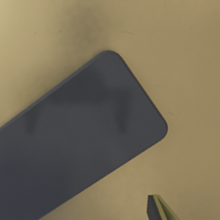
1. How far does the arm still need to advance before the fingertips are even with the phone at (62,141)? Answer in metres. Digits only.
0.049
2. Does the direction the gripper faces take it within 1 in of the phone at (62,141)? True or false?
True
